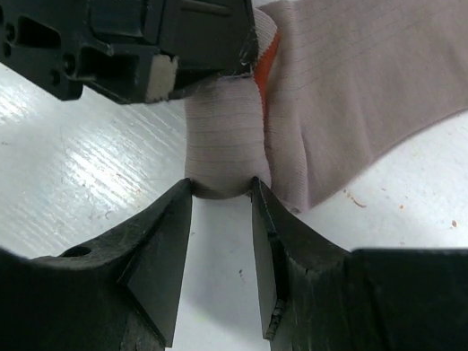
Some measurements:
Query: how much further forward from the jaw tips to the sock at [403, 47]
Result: Approx. 66 mm.
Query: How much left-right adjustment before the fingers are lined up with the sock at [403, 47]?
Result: Right: 88 mm.
